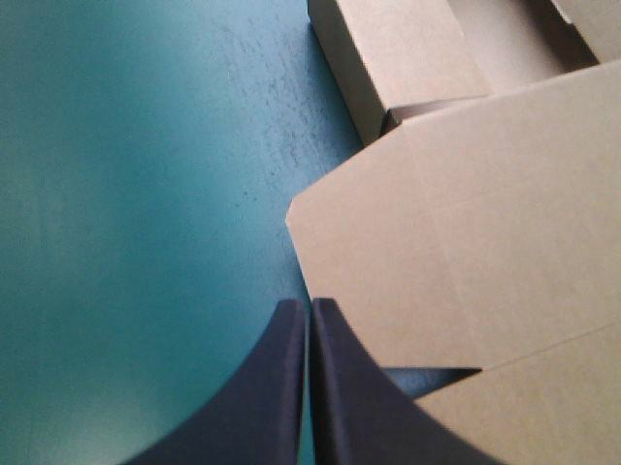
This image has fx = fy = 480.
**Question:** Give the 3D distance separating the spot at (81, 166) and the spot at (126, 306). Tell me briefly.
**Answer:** The spot at (81, 166) and the spot at (126, 306) sit about 13.9 cm from each other.

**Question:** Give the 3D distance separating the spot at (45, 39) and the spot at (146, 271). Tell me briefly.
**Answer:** The spot at (45, 39) and the spot at (146, 271) sit about 27.3 cm from each other.

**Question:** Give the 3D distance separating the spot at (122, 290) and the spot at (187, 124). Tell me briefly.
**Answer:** The spot at (122, 290) and the spot at (187, 124) sit about 16.0 cm from each other.

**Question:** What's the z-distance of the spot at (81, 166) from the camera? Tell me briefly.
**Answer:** Looking through the camera, the spot at (81, 166) is about 43.6 cm away.

